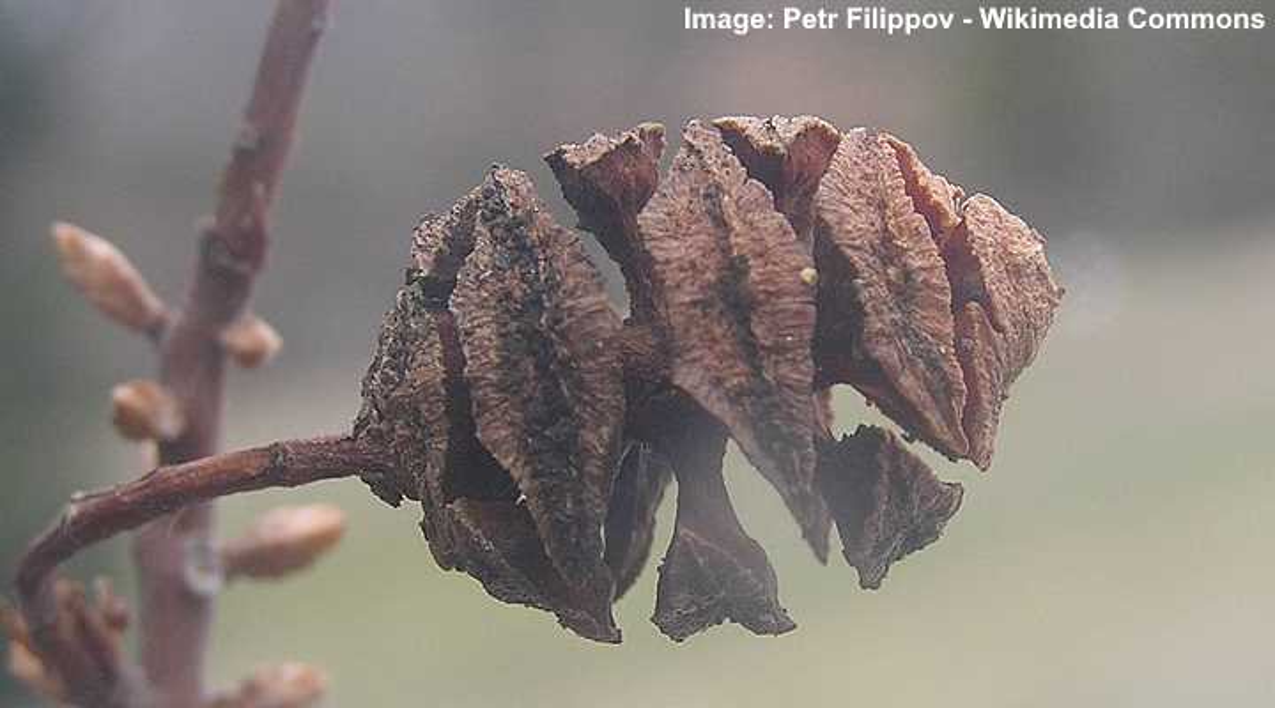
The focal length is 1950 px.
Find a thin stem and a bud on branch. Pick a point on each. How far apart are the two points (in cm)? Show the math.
Thin stem: at (162, 503), depth ≈ 5.7 cm
Bud on branch: at (284, 542), depth ≈ 5.3 cm
Gap in the image plane ≈ 0.4 cm
Depth gap = 5.7 − 5.3 = 0.4 cm
Straight-line distance = √(gap in the image plane² + depth gap²) = √(0.4² + 0.4²) = 0.6 cm
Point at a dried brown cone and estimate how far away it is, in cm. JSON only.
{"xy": [696, 361], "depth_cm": 5.5}
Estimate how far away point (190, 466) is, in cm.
5.6
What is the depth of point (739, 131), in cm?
5.9
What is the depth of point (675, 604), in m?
0.061
